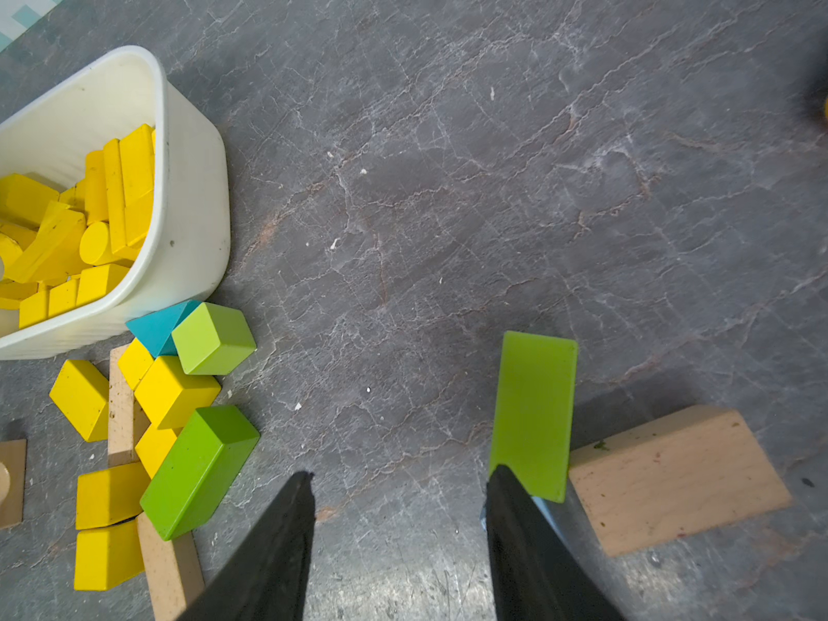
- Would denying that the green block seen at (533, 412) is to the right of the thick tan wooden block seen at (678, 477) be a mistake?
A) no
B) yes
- A) no
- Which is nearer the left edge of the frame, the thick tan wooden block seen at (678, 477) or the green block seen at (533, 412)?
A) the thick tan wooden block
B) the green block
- B) the green block
